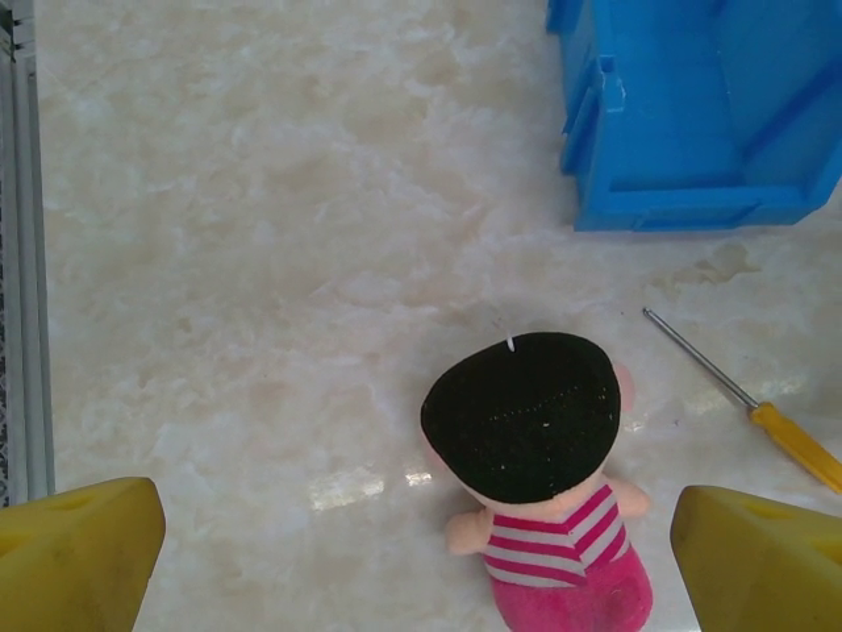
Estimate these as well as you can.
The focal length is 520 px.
- depth reading for the blue bin seen at (697, 119): 0.409 m.
- in-plane offset from the gripper axis to the blue bin seen at (697, 119): Right: 0.224 m, then up: 0.037 m.
- sideways move to the screwdriver seen at (776, 428): Right: 0.237 m.
- forward end effector travel left to the screwdriver seen at (776, 428): 0.204 m.
